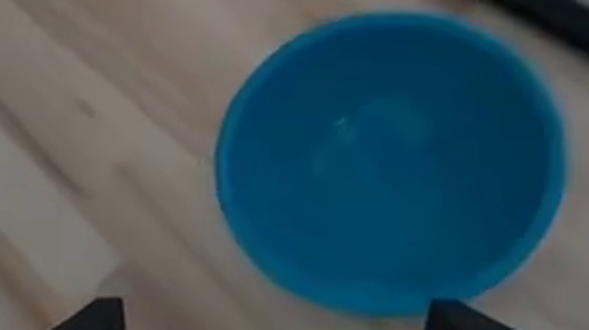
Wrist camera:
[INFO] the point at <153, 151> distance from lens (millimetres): 416
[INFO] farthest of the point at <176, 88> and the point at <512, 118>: point at <176, 88>
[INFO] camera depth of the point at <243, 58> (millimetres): 438
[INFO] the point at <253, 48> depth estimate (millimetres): 440
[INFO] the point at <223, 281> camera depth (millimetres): 373
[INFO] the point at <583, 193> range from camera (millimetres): 371
